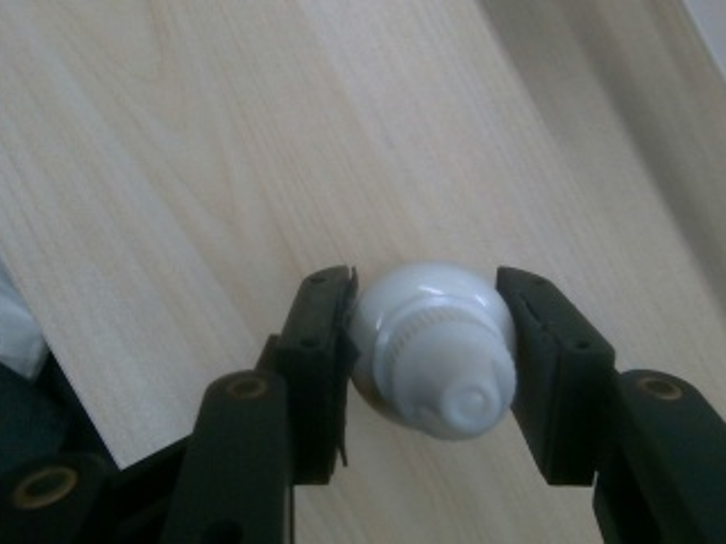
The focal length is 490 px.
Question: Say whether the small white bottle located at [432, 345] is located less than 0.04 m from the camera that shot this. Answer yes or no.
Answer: no

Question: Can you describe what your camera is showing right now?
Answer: My two dark gripper fingers are on either side of a white bottle with a ridged cap, seen from above over a pale wood-look surface.

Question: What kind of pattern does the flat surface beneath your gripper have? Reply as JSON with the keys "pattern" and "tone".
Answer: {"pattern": "wood grain", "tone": "light"}

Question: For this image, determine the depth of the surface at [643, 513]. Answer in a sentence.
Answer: The camera sees the surface at [643, 513] at a depth of 0.061 m.

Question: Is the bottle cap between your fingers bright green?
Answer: No, the cap between my fingers is white.

